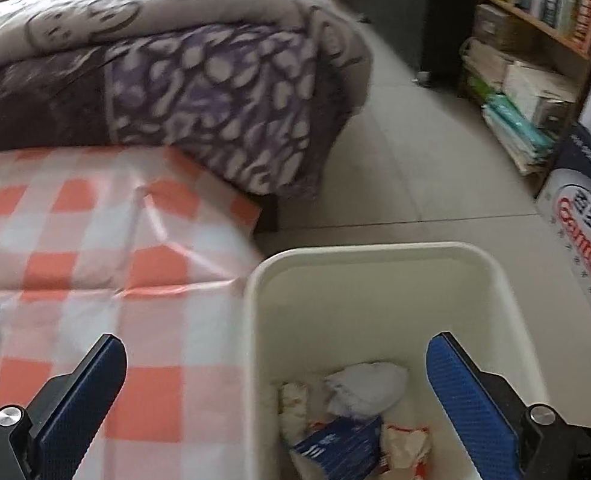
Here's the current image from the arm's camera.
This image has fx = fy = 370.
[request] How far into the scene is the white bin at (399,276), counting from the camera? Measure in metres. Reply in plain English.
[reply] The z-distance from the camera to the white bin at (399,276) is 0.325 metres.
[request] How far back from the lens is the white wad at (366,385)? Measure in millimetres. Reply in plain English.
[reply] The camera sees the white wad at (366,385) at a depth of 429 millimetres.
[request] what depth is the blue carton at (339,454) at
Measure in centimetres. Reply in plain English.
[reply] Along the camera's viewing axis, the blue carton at (339,454) is 35.1 centimetres out.
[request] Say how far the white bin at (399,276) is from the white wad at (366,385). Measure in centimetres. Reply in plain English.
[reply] The real-world distance between the white bin at (399,276) and the white wad at (366,385) is approximately 17.9 centimetres.
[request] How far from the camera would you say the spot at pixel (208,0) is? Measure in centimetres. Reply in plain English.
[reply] The spot at pixel (208,0) has a depth from the camera of 42.3 centimetres.
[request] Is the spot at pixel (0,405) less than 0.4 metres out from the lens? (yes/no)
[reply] Yes.
